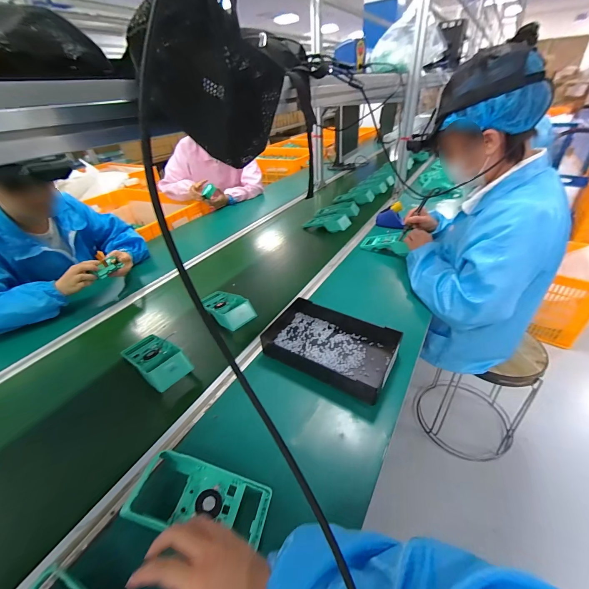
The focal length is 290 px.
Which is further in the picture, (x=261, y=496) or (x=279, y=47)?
(x=279, y=47)

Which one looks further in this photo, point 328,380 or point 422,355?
point 422,355

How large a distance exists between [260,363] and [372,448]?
0.872 ft

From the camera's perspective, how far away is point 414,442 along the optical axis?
1.22 m

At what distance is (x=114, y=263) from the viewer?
2.660ft

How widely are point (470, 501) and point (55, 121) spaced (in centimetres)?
155.7

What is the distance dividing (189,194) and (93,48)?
1.05 m

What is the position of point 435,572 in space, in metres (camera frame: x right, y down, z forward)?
(0.129, 0.253, 0.260)

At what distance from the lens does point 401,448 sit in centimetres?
122.3

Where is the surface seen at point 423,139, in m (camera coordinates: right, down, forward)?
(0.349, -0.419, 0.771)

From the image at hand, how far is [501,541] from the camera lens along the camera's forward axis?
103.2cm

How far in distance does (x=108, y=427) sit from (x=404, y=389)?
72.6 centimetres

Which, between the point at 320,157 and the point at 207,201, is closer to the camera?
the point at 207,201

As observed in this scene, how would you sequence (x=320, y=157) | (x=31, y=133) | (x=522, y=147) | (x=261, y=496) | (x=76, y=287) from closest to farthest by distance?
1. (x=31, y=133)
2. (x=261, y=496)
3. (x=522, y=147)
4. (x=76, y=287)
5. (x=320, y=157)

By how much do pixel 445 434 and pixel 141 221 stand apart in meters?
1.91

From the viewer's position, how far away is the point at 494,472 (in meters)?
1.10

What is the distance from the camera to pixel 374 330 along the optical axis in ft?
2.04

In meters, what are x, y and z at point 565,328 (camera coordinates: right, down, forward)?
(1.340, 0.168, 1.415)

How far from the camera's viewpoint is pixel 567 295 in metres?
1.37

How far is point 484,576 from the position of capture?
0.792ft

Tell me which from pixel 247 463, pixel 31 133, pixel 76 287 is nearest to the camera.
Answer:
pixel 31 133

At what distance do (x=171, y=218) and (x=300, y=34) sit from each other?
3.148 ft

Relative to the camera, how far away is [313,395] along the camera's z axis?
0.55m
